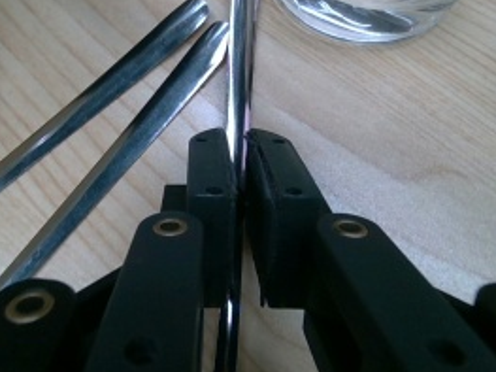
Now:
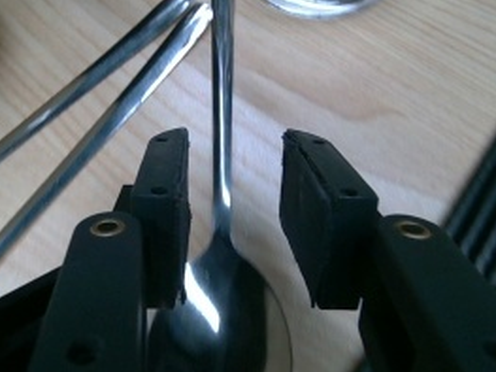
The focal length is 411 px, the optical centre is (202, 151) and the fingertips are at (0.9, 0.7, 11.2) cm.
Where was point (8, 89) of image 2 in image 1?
out of view
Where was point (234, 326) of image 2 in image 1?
out of view
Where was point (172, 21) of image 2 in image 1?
[183, 41]
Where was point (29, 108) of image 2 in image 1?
[3, 147]
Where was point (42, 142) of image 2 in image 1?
[18, 194]
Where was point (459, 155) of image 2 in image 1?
out of view
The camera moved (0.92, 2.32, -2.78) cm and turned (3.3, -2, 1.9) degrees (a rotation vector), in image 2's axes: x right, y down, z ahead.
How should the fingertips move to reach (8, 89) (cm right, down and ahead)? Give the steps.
Same point in image 1: out of view, so can't triangulate
Estimated depth ~ 15.1 cm
Right of the camera = (x - centre x) * depth / focal length = (8 - 202) * 15.1 / 411 = -7.1 cm
Down from the camera = (y - centre y) * depth / focal length = (89 - 151) * 15.1 / 411 = -2.3 cm
From the fingertips = (right, down, depth) - fingertips = (-7.1, -2.3, 15.1) - (0.9, 0.7, 11.2) = (-8.0, -3.0, 3.9) cm
Would the fingertips close on that exact spot? no
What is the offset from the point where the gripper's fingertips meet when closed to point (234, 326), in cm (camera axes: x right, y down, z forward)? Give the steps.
Same point in image 1: out of view, so can't triangulate
Estimated depth ~ 11.1 cm
Right of the camera = (x - centre x) * depth / focal length = (234 - 202) * 11.1 / 411 = 0.9 cm
Down from the camera = (y - centre y) * depth / focal length = (326 - 151) * 11.1 / 411 = 4.7 cm
From the fingertips = (right, down, depth) - fingertips = (0.9, 4.7, 11.1) - (0.9, 0.7, 11.2) = (0.0, 4.0, -0.1) cm
Would the fingertips close on that exact spot? no
